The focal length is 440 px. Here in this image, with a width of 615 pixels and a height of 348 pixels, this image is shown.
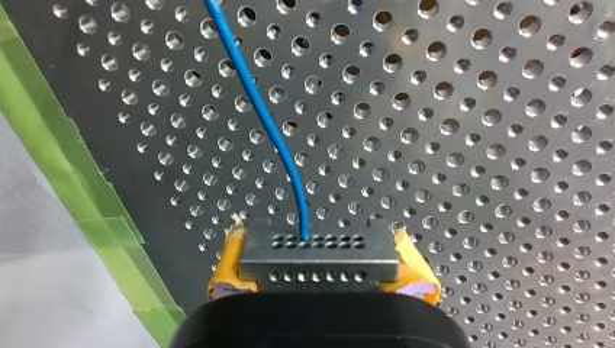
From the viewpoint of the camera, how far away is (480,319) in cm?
30.2

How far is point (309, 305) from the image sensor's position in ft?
0.265

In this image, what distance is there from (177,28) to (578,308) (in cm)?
29.3

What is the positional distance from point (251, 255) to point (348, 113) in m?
0.130

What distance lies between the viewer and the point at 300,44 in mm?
213

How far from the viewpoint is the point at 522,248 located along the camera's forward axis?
265 mm

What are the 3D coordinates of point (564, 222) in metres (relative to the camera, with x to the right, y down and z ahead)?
(0.144, 0.020, 0.247)

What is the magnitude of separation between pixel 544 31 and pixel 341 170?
117mm

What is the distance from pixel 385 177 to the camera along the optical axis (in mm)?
249

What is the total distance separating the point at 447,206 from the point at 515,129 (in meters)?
0.057

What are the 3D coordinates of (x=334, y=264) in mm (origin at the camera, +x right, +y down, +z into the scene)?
(6, 20, 112)

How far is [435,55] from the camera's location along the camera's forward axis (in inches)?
8.10

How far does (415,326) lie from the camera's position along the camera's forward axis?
0.075m

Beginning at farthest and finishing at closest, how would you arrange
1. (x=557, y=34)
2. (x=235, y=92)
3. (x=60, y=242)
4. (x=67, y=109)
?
(x=60, y=242), (x=67, y=109), (x=235, y=92), (x=557, y=34)

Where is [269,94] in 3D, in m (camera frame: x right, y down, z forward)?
(-0.021, -0.048, 0.228)

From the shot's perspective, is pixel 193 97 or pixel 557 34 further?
pixel 193 97

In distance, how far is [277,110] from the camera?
232 millimetres

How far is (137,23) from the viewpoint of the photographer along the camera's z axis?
216mm

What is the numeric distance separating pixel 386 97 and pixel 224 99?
3.35 inches

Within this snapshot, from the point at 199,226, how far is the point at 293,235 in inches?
6.99

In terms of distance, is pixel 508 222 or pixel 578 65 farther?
pixel 508 222

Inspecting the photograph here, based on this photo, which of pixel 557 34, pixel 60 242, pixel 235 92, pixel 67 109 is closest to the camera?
pixel 557 34

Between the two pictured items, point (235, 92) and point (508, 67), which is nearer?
point (508, 67)
